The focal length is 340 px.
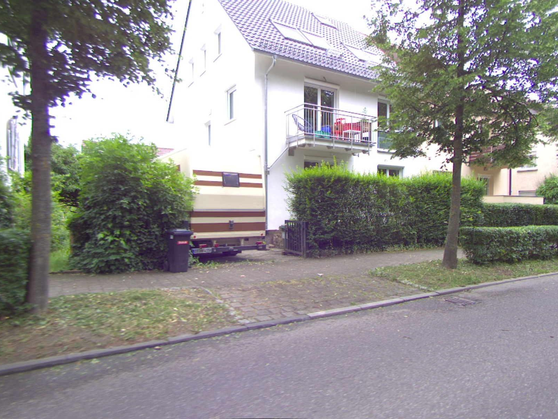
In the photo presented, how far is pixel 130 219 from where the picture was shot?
7.59 metres

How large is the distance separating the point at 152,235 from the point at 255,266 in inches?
98.3

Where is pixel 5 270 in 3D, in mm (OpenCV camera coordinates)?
(-3058, 648, 3729)

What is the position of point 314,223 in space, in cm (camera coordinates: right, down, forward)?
(103, 40, 1023)

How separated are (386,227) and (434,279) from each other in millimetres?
4657

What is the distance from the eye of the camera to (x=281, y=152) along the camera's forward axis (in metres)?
12.9

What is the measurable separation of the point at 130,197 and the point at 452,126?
753 cm

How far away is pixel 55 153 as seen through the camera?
1467 cm

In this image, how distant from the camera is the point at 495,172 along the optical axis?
69.5ft

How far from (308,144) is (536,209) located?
12.7m

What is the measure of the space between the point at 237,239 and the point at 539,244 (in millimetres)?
8807

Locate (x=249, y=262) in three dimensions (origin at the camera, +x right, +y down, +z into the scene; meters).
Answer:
(-0.78, 1.33, 9.06)

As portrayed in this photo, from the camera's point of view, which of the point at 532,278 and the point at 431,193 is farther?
the point at 431,193

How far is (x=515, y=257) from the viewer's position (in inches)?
390

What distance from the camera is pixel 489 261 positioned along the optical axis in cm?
910

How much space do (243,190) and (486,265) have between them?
6390mm

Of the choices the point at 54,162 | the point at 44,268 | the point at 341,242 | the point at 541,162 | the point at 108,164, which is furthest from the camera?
the point at 541,162

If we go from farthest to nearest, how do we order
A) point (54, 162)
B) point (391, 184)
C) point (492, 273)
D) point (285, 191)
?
point (54, 162) > point (285, 191) > point (391, 184) > point (492, 273)

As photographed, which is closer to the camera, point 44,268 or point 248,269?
point 44,268

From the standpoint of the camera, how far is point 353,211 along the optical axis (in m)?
10.9

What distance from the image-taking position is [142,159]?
7881 millimetres

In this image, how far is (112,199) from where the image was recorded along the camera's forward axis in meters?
7.31
